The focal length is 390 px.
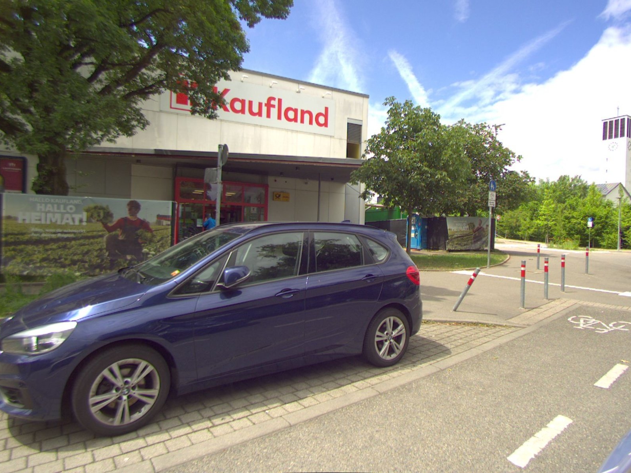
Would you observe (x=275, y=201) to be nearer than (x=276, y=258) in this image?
No

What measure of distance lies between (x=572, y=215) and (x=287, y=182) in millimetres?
35843

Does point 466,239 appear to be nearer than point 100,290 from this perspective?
No

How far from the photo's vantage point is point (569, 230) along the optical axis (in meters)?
43.2

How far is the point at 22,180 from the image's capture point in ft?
64.2

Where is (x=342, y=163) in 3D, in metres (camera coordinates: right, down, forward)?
(1.40, -3.57, 19.78)

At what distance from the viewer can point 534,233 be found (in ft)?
156

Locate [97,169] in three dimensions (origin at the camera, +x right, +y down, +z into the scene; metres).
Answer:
(-11.38, -3.38, 20.92)

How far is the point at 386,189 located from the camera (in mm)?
17839

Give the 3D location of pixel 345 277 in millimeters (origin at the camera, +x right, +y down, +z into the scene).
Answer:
(309, 407, 4038)

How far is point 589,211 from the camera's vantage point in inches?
1643

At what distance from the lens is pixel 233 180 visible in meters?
23.6

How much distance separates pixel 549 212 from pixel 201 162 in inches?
1737

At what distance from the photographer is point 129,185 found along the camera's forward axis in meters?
21.5

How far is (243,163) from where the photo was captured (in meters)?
20.6

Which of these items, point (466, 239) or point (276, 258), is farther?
point (466, 239)

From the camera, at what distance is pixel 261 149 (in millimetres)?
24195

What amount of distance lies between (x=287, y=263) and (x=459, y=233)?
785 inches

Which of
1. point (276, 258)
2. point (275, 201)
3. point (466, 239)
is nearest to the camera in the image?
point (276, 258)

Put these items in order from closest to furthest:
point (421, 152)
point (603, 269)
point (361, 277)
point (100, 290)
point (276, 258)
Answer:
1. point (100, 290)
2. point (361, 277)
3. point (276, 258)
4. point (603, 269)
5. point (421, 152)

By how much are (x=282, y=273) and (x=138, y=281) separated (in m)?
1.38

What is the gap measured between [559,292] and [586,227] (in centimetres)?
4003

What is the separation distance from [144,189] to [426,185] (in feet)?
49.7
